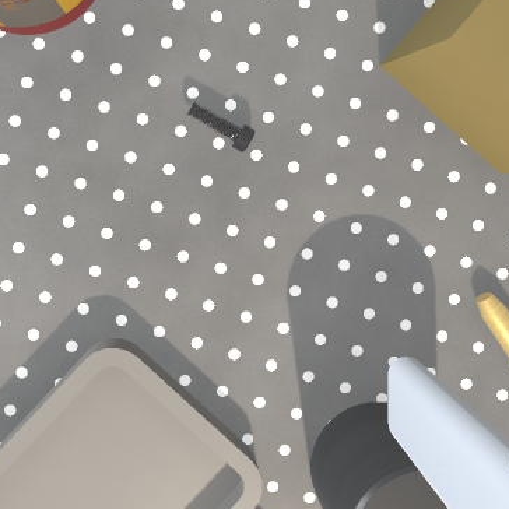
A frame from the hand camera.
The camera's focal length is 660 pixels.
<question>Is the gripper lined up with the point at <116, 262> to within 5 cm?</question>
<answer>Yes</answer>
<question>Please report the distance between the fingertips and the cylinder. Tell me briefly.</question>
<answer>About 9.6 cm from the cylinder.</answer>
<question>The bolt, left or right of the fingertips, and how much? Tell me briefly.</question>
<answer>About 1.5 cm to the right.</answer>
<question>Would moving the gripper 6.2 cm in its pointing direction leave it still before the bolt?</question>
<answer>Yes</answer>
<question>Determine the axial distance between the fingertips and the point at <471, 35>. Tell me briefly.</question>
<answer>4.2 cm from the fingertips.</answer>
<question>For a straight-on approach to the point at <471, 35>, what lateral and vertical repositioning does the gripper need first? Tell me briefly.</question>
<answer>Just 7.9 cm to the right and 8.4 cm up.</answer>
